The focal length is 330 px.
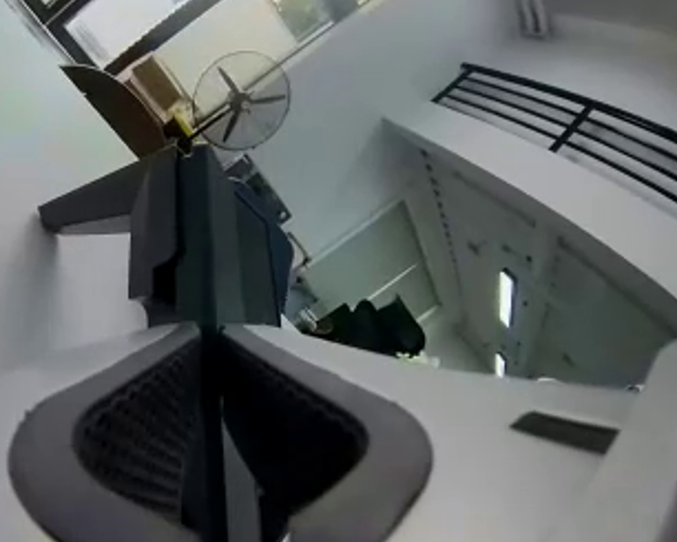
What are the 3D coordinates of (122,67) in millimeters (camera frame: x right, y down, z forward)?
(-1870, -1791, 2167)

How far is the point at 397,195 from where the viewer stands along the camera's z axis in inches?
174.99

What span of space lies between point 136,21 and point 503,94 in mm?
3853

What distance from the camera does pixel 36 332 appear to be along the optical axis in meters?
0.120

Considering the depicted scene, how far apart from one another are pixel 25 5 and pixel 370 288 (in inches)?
223.44

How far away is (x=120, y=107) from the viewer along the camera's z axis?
2.393 feet

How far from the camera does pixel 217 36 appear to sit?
2.459m

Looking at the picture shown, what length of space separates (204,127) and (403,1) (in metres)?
2.579

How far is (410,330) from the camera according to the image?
174.5 centimetres

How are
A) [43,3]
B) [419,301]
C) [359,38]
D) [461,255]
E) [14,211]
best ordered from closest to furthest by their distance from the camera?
[14,211] < [43,3] < [359,38] < [461,255] < [419,301]

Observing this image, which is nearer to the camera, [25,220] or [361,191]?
[25,220]

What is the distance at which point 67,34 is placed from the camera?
1720mm

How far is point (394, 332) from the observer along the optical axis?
5.591 ft

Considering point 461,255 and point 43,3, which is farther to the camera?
point 461,255

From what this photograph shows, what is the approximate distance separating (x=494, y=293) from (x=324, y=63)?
3.834 meters

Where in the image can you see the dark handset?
(206,237)

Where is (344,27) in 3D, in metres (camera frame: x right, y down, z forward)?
(0.217, -2.297, 2.769)

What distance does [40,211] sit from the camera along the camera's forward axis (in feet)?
0.468
